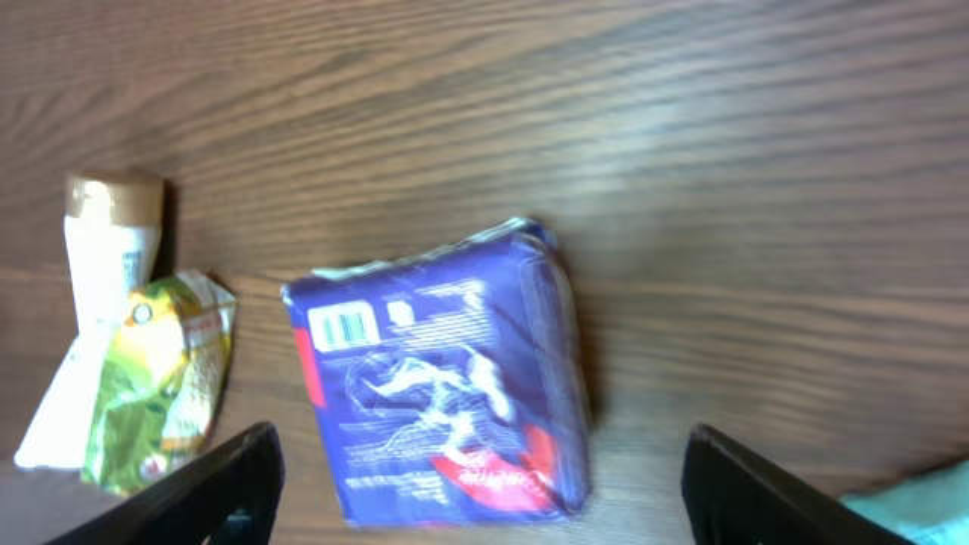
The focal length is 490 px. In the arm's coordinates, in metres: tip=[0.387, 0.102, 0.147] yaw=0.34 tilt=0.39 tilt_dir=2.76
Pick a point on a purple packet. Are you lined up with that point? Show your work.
Purple packet: at (435, 332)
Going straight down, the gripper lands at: (574, 288)
Offset right in the picture ≈ -0.048 m
Offset up in the picture ≈ -0.009 m
Picture right, in the arm's axes = (cos(yaw), sin(yaw)) = (cos(0.34), sin(0.34)) = (0.943, 0.333)
Picture up, in the arm's axes = (-sin(yaw), cos(yaw)) = (-0.333, 0.943)
Move = offset right × picture right + offset up × picture up = -0.048 × (0.943, 0.333) + (-0.009) × (-0.333, 0.943) = (-0.042, -0.024) m
Target = tip + move = (0.387, 0.102) + (-0.042, -0.024) = (0.345, 0.078) m
Length of the move = √((-0.042)² + (-0.024)²) = 0.048 m
Lined up (within 0.02 m)? 0.048 ≥ 0.02, so no
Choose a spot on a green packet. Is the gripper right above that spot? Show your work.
Green packet: at (167, 361)
Going straight down, the gripper lands at: (574, 288)
Offset right in the picture ≈ -0.218 m
Offset up in the picture ≈ -0.048 m
Picture right, in the arm's axes = (cos(yaw), sin(yaw)) = (cos(0.34), sin(0.34)) = (0.943, 0.333)
Picture up, in the arm's axes = (-sin(yaw), cos(yaw)) = (-0.333, 0.943)
Move = offset right × picture right + offset up × picture up = -0.218 × (0.943, 0.333) + (-0.048) × (-0.333, 0.943) = (-0.190, -0.118) m
Target = tip + move = (0.387, 0.102) + (-0.190, -0.118) = (0.197, -0.016) m
Length of the move = √((-0.190)² + (-0.118)²) = 0.224 m
Lined up (within 0.02 m)? 0.224 ≥ 0.02, so no
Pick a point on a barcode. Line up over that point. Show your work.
Barcode: at (341, 323)
Going straight down, the gripper lands at: (574, 288)
Offset right in the picture ≈ -0.090 m
Offset up in the picture ≈ -0.008 m
Picture right, in the arm's axes = (cos(yaw), sin(yaw)) = (cos(0.34), sin(0.34)) = (0.943, 0.333)
Picture up, in the arm's axes = (-sin(yaw), cos(yaw)) = (-0.333, 0.943)
Move = offset right × picture right + offset up × picture up = -0.090 × (0.943, 0.333) + (-0.008) × (-0.333, 0.943) = (-0.082, -0.038) m
Target = tip + move = (0.387, 0.102) + (-0.082, -0.038) = (0.305, 0.064) m
Length of the move = √((-0.082)² + (-0.038)²) = 0.090 m
Lined up before moving (within 0.02 m)? 0.090 ≥ 0.02, so no
